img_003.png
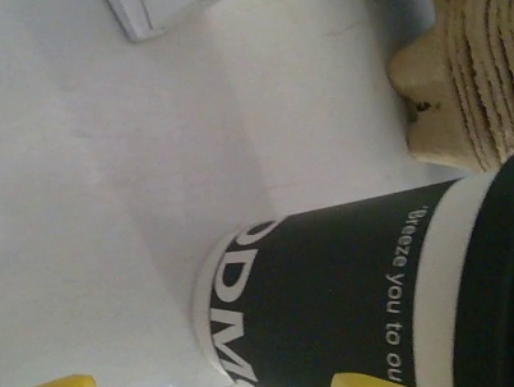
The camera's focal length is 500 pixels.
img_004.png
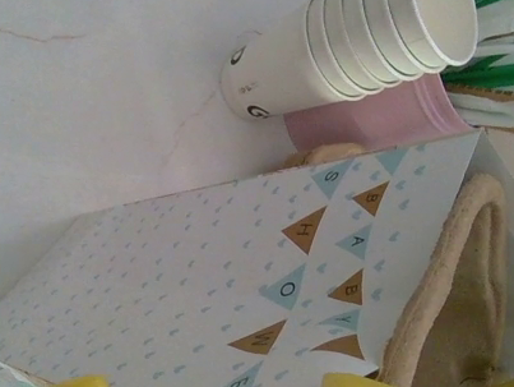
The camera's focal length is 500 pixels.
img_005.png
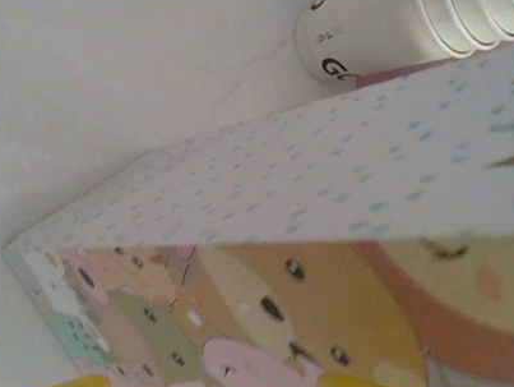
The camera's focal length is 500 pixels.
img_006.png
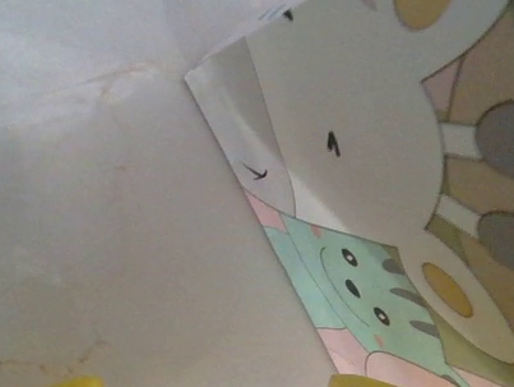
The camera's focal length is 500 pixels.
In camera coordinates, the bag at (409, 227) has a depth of 7.8 centimeters.
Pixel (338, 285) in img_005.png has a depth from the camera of 9.5 centimeters.
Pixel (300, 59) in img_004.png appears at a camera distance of 37.5 centimeters.
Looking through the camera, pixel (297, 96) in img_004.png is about 40.6 centimeters away.
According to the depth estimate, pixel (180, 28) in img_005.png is 32.4 centimeters from the camera.
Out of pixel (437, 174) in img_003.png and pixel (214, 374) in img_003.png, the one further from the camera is pixel (437, 174) in img_003.png.
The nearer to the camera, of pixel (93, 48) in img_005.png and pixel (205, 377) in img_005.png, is pixel (205, 377) in img_005.png.
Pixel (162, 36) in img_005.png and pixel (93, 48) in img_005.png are 5.0 centimeters apart.
